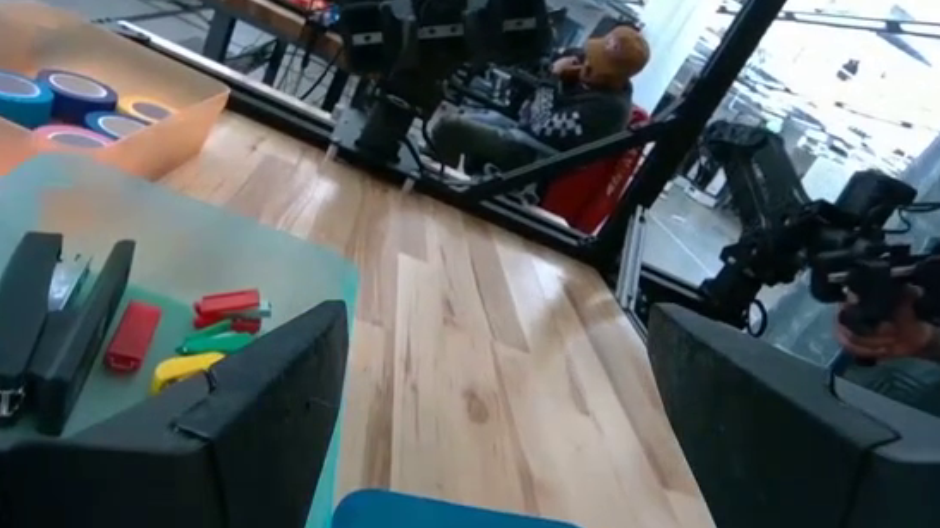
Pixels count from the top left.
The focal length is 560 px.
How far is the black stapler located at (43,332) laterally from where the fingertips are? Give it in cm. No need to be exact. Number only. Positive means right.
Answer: -20
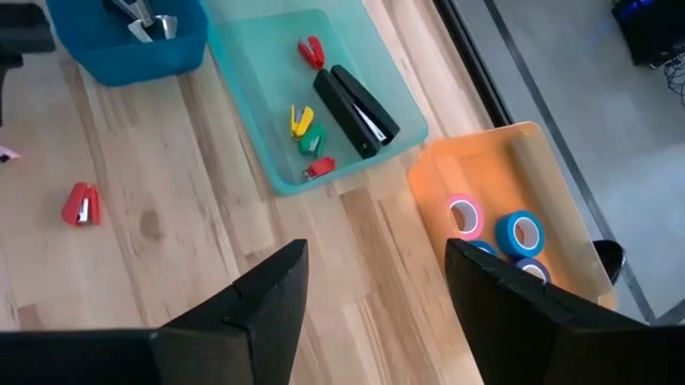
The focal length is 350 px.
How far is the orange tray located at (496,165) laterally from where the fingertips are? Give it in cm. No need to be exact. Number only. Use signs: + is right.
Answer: 20
